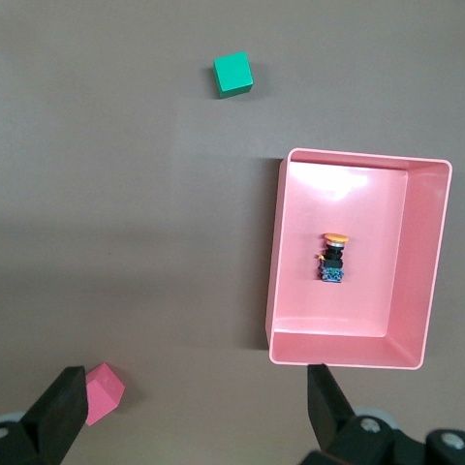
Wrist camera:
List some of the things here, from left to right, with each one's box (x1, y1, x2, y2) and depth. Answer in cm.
- pink cube: [86, 363, 125, 425]; 60.8 cm
- green cube: [214, 51, 254, 99]; 56.0 cm
- pink plastic bin: [266, 148, 451, 369]; 64.5 cm
- small toy figure: [319, 233, 349, 283]; 62.9 cm

